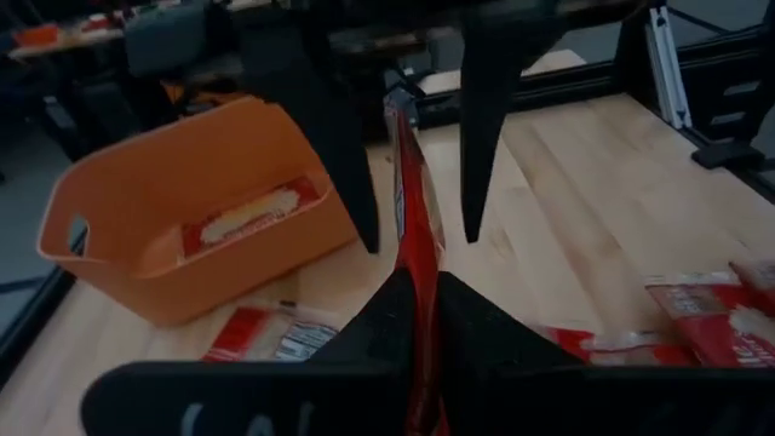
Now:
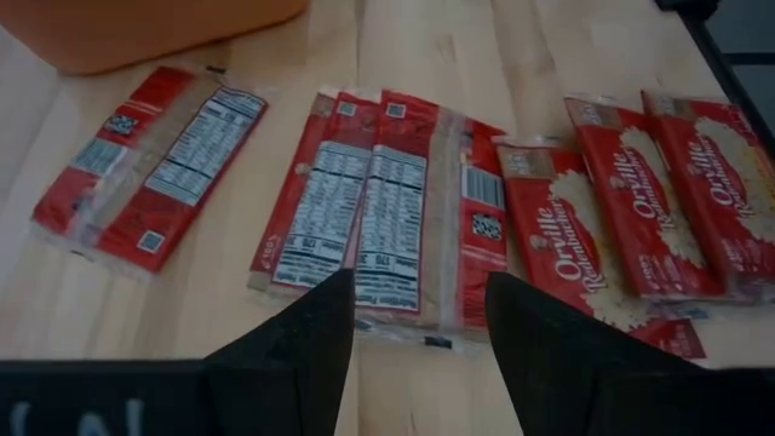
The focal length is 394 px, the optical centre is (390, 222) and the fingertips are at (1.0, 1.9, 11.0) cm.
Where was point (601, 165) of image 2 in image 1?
[720, 362]
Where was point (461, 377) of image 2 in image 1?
out of view
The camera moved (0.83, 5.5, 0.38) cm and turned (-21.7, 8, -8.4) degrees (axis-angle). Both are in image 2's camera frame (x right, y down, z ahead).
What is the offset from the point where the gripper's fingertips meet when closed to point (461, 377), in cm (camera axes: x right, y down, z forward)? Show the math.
Same point in image 1: out of view, so can't triangulate
Depth by eye ≈ 24.0 cm
Right of the camera = (x - centre x) * depth / focal length = (461 - 390) * 24.0 / 394 = 4.3 cm
Down from the camera = (y - centre y) * depth / focal length = (377 - 222) * 24.0 / 394 = 9.4 cm
From the fingertips = (right, down, depth) - fingertips = (4.3, 9.4, 24.0) - (1.0, 1.9, 11.0) = (3.3, 7.5, 13.0) cm
Is that point where the fingertips would close? no
